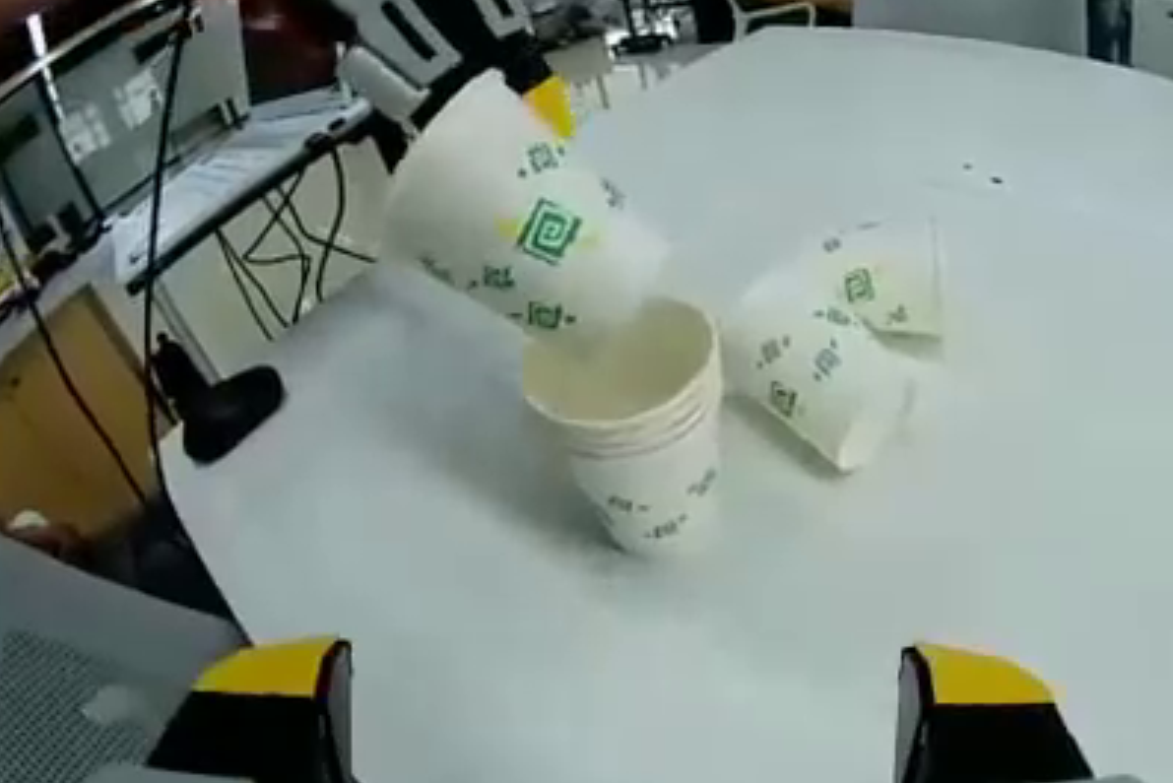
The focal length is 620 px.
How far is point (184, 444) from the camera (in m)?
0.391
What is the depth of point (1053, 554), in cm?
21.3
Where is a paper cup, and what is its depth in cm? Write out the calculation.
Pixel: (799, 353)
Edges: (777, 417), (856, 318)
Apparent span = √((856 − 777)² + (417 − 318)²) = 127 px
Physical span ≈ 5.9 cm
Depth = focal length × physical span ÷ apparent span = 620 × 5.9 ÷ 127 = 28.8 cm
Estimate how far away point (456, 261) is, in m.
0.184
